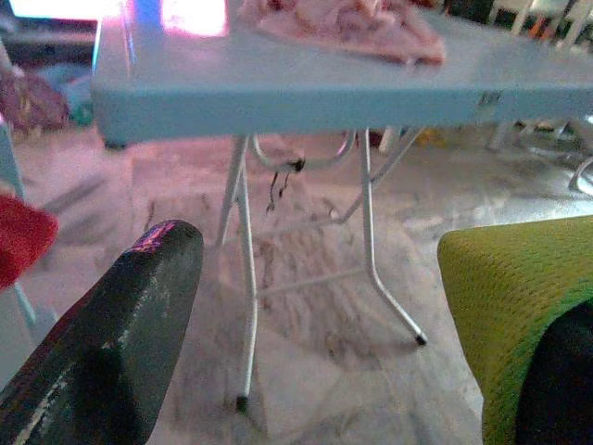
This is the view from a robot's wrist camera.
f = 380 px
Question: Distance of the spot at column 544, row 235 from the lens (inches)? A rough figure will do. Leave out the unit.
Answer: 3

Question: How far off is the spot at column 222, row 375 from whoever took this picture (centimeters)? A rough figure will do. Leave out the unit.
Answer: 87

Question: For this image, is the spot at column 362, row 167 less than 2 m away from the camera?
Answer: yes

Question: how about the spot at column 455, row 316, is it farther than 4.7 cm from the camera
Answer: yes

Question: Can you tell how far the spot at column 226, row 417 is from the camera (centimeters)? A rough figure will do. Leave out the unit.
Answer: 80

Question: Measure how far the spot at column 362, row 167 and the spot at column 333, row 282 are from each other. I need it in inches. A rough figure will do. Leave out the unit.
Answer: 15

